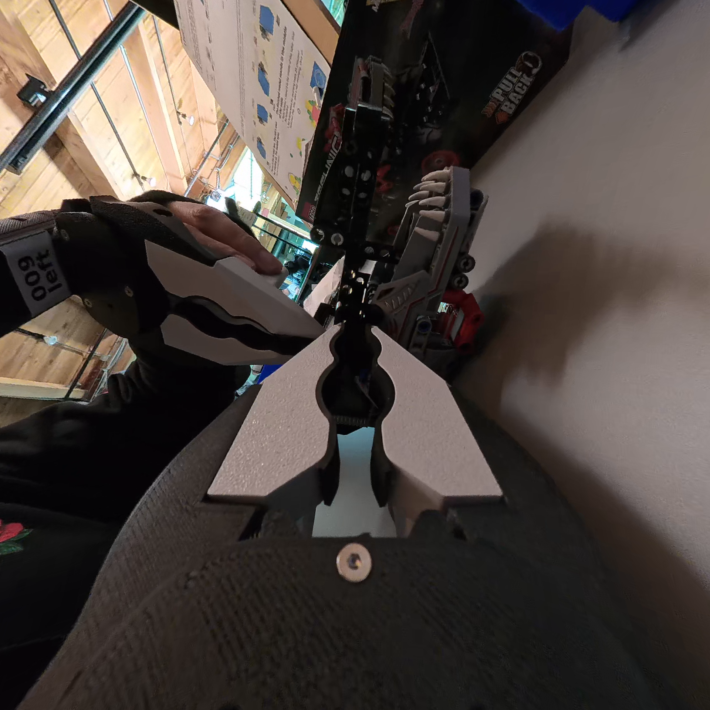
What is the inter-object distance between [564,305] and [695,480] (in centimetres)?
7.2

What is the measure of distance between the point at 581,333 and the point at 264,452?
11.6 centimetres

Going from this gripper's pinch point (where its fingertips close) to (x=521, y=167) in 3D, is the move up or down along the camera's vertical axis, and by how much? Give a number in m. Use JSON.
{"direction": "up", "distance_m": 0.107}

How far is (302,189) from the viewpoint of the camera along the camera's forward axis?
1.145 feet

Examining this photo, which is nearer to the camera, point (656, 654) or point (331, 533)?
point (656, 654)

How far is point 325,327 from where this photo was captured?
164 mm

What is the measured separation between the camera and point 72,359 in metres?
4.445

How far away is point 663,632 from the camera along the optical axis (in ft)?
0.212

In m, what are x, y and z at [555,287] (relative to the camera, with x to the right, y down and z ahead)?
(0.087, -0.029, 0.128)

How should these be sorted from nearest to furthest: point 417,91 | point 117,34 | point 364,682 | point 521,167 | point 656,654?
point 364,682 → point 656,654 → point 521,167 → point 417,91 → point 117,34

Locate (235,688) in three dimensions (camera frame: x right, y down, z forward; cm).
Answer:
(-1.5, 4.2, 3.8)

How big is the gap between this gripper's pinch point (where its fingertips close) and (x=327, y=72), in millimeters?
396

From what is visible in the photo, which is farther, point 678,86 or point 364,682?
point 678,86

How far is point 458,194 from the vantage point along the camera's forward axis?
122mm

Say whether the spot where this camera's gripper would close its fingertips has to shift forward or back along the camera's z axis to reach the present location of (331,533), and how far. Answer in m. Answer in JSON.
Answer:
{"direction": "forward", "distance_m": 0.091}

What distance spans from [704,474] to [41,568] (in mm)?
362

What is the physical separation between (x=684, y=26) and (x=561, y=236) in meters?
0.087

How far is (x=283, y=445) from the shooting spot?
2.93 inches

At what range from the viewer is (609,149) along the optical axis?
130 mm

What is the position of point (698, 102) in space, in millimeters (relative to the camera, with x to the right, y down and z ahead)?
(118, -87, 102)

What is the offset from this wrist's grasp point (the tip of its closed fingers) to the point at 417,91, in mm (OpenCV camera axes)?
(48, -186, 74)

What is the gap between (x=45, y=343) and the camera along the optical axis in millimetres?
3884

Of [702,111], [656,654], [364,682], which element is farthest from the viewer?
[702,111]

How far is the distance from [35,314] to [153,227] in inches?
3.40

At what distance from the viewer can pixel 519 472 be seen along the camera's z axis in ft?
0.225

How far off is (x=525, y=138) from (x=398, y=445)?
23.6cm

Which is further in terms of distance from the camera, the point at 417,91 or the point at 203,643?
the point at 417,91
